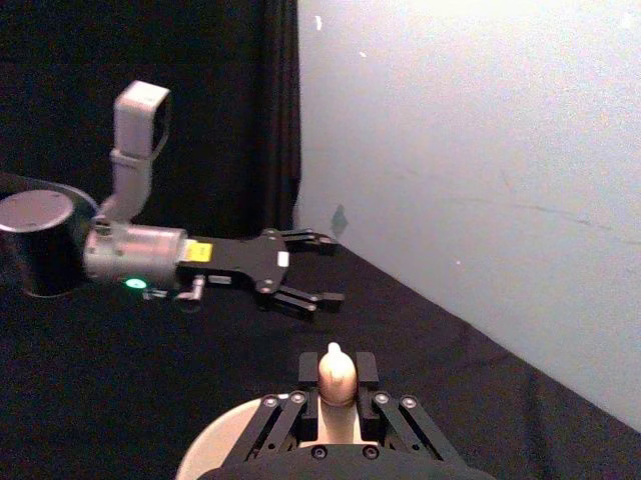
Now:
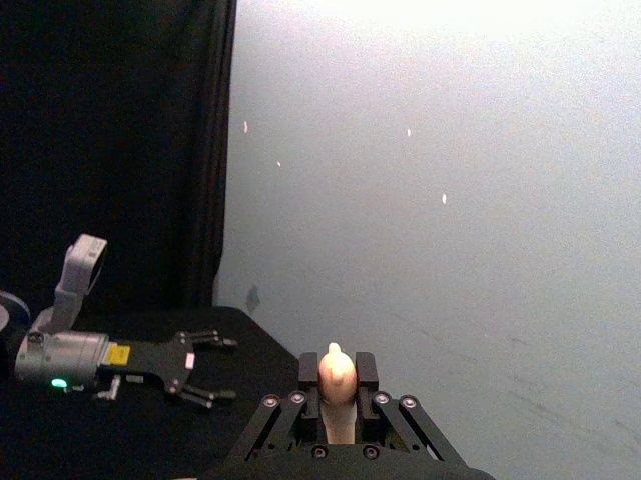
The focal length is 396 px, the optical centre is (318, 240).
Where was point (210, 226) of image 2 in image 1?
[287, 147]
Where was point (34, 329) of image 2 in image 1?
[99, 216]
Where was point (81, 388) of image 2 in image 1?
[164, 293]
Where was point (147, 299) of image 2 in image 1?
[228, 230]
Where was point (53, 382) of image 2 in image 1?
[129, 282]
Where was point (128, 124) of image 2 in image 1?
[191, 35]
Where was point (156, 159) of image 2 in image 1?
[224, 74]
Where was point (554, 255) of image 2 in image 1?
out of view
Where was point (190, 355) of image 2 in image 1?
[283, 253]
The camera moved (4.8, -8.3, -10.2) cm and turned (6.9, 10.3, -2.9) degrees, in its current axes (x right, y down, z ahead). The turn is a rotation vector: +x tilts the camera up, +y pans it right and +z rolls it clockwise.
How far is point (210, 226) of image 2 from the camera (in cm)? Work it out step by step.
Match in image 1: (287, 147)
Lens distortion: small
Corrected for the turn = (287, 147) rotated by (-6.9, -10.3, 2.9) degrees = (219, 191)
Shift in y = 191 − 226 = -35 px
Pixels from centre = 191 − 240 = -49 px
Depth = (focal length × move down − pixels from centre × move ahead) ÷ shift = (396 × (-8.3) − (-49) × (-10.2)) ÷ (-35) = (-3286.8 − 499.8) ÷ (-35) = -3786.6 ÷ (-35) = 108.2 cm
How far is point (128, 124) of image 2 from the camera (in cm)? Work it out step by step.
Match in image 1: (191, 35)
Lens distortion: small
Corrected for the turn = (191, 35) rotated by (-6.9, -10.3, 2.9) degrees = (127, 72)
Shift in y = 72 − 124 = -52 px
Pixels from centre = 72 − 240 = -168 px
Depth = (focal length × move down − pixels from centre × move ahead) ÷ shift = (396 × (-8.3) − (-168) × (-10.2)) ÷ (-52) = (-3286.8 − 1713.6) ÷ (-52) = -5000.4 ÷ (-52) = 96.2 cm
